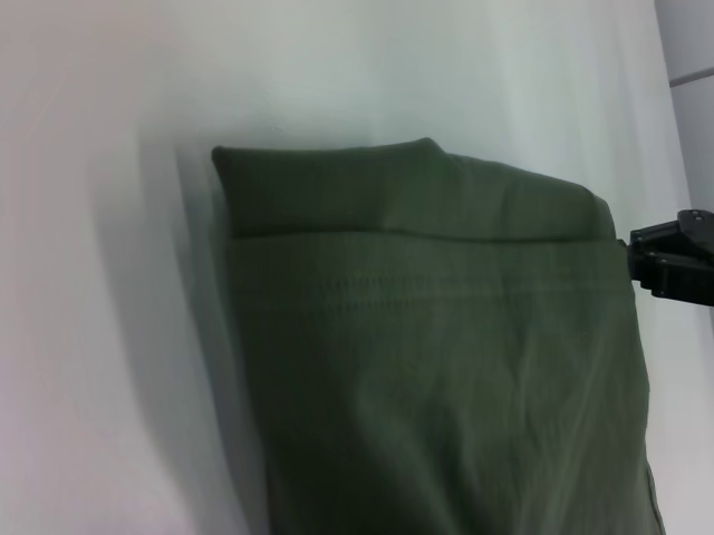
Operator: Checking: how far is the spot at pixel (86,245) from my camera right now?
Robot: 0.202 metres
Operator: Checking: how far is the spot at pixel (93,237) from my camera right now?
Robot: 0.203 metres
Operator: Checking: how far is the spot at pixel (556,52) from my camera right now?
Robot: 0.438 metres
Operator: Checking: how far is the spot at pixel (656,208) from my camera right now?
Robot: 0.586 metres
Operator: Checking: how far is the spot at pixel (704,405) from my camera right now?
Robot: 0.618 metres
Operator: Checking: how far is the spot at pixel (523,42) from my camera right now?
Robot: 0.397 metres
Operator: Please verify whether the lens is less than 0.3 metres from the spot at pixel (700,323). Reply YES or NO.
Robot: NO
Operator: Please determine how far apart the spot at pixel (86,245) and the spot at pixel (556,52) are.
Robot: 0.342 metres
